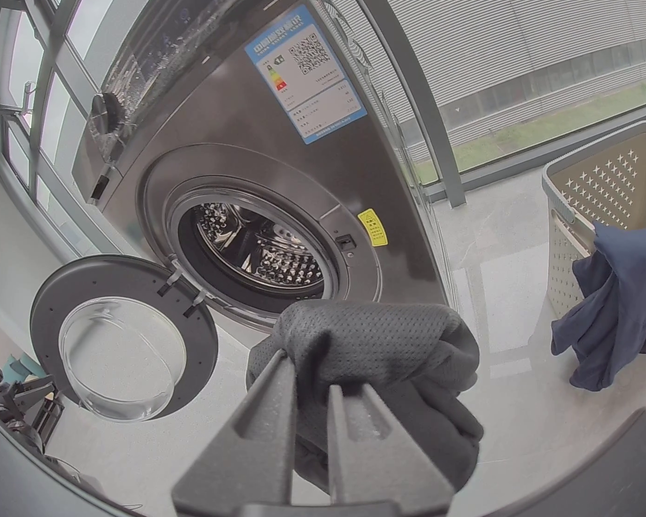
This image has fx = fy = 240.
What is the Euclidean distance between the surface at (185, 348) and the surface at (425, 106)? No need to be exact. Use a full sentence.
The distance of the surface at (185, 348) from the surface at (425, 106) is about 39 inches.
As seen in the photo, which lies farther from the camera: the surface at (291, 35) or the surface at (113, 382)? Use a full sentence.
From the camera's viewpoint, the farther of the surface at (291, 35) and the surface at (113, 382) is the surface at (113, 382).
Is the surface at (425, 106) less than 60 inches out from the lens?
yes
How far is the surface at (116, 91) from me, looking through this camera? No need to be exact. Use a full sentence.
The scene depth at the surface at (116, 91) is 8 inches.
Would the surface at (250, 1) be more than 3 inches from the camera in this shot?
yes
